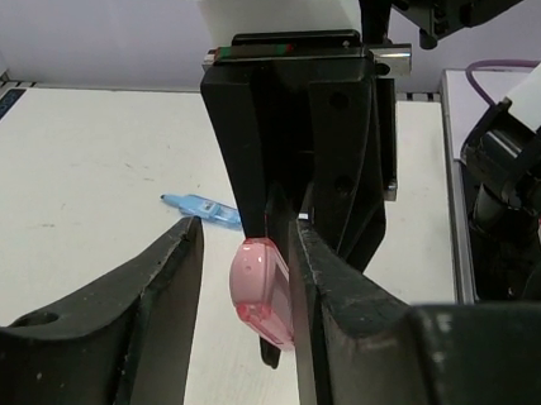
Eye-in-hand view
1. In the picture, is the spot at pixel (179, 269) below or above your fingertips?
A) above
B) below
B
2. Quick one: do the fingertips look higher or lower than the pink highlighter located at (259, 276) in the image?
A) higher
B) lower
A
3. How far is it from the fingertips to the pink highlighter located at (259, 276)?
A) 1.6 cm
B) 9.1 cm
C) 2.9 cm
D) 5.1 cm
A
